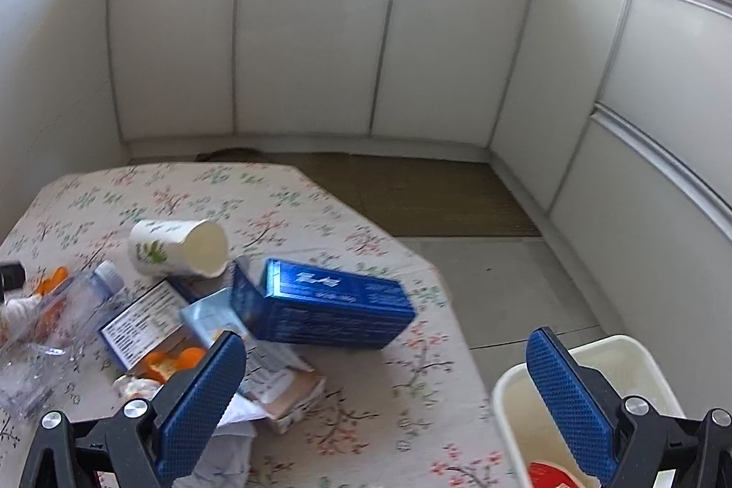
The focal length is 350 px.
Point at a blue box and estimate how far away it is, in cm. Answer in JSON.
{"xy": [300, 303], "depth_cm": 22.0}
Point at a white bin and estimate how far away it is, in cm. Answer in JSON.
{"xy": [530, 432], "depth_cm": 35.3}
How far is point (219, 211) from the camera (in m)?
0.378
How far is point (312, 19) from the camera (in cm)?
75.8
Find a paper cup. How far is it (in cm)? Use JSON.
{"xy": [161, 247], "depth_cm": 24.4}
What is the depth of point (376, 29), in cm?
80.6
